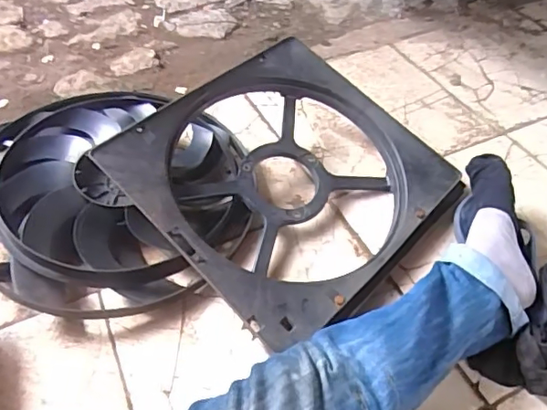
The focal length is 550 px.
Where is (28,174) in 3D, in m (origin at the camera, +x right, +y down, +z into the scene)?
(-0.391, -0.052, 0.882)

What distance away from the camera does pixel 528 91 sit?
46.00 inches

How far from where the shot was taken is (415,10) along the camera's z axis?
1438 mm

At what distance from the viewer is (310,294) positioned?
2.620 ft

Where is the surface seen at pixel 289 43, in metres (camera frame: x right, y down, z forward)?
(0.031, -0.314, 1.020)

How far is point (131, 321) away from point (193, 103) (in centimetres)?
35.3

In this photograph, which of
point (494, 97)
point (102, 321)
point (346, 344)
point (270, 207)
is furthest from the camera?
point (494, 97)

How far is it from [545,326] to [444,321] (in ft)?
0.56

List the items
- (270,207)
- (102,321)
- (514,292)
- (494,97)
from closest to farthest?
1. (514,292)
2. (102,321)
3. (270,207)
4. (494,97)

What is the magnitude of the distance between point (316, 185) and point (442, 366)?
411mm

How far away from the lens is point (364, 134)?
106.7 centimetres

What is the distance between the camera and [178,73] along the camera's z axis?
127.5 centimetres

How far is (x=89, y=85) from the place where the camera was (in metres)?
1.20

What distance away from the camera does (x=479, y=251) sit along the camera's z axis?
755 mm

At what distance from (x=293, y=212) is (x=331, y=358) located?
0.36 m

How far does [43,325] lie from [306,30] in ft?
3.15

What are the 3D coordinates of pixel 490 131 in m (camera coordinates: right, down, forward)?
(0.442, -0.152, 1.087)

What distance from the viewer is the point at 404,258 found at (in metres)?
0.86

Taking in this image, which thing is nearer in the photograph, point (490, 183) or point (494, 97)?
point (490, 183)

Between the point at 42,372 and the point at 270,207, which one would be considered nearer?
the point at 42,372

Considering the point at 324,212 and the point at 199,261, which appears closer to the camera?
the point at 199,261

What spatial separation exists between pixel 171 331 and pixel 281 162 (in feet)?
1.29

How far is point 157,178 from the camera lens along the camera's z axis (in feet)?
2.72
